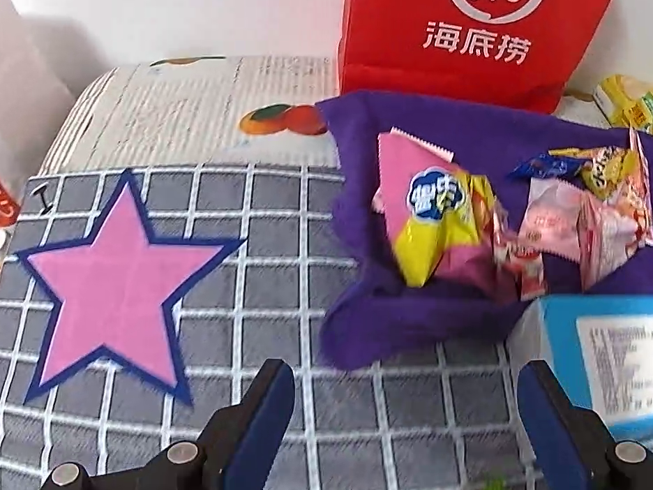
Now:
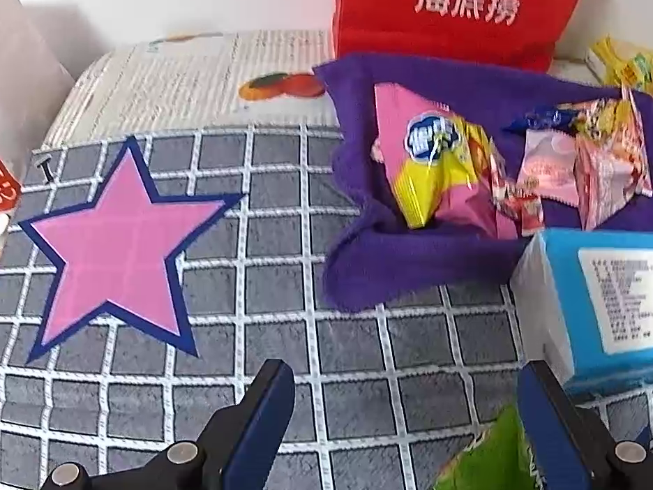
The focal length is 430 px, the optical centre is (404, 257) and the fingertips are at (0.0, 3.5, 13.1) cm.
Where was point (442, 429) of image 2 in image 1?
[431, 489]
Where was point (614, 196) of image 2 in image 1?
[616, 253]
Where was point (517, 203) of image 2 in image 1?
[518, 264]
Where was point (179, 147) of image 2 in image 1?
[177, 185]
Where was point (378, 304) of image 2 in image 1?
[374, 362]
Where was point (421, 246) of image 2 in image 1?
[420, 309]
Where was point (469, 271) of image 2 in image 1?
[467, 331]
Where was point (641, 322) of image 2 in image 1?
[633, 393]
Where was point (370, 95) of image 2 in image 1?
[373, 143]
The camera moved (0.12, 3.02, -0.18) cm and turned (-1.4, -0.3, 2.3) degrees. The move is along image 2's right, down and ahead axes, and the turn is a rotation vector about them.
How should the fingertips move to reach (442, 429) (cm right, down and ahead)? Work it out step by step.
In image 1: (431, 489)
Lens distortion: too large to triangulate
Depth ≈ 22.2 cm
Right of the camera ≈ 2.1 cm
Down from the camera ≈ 9.4 cm
From the fingertips = (right, down, depth) - fingertips = (2.1, 9.4, 22.2) - (0.0, 3.5, 13.1) = (2.1, 5.9, 9.1) cm
Would the fingertips close on that exact spot? no
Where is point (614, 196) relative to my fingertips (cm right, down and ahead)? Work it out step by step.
In image 1: (616, 253)
Lens distortion: too large to triangulate
Depth ≈ 29.7 cm
Right of the camera ≈ 16.0 cm
Down from the camera ≈ -4.7 cm
From the fingertips = (right, down, depth) - fingertips = (16.0, -4.7, 29.7) - (0.0, 3.5, 13.1) = (16.0, -8.2, 16.6) cm
Would the fingertips close on that exact spot? no
